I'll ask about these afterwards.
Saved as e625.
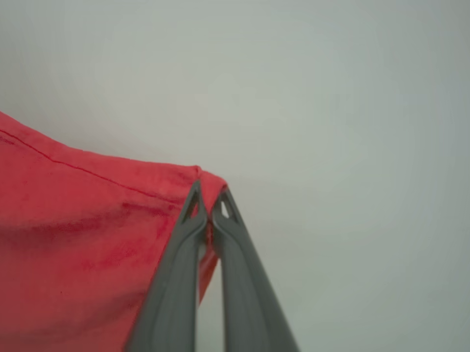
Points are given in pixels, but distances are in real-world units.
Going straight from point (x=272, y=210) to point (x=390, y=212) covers 0.15 m.
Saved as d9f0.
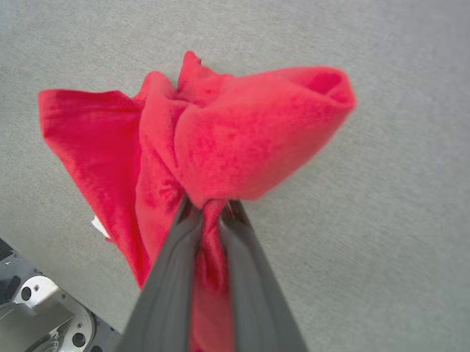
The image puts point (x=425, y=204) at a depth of 0.23 m.
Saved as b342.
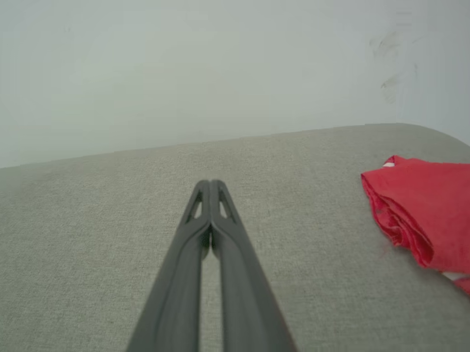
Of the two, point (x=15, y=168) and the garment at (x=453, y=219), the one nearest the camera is the garment at (x=453, y=219).
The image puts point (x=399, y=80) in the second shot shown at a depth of 0.24 m.
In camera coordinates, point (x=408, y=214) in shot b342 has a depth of 0.21 m.
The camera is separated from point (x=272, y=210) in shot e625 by 0.33 m.
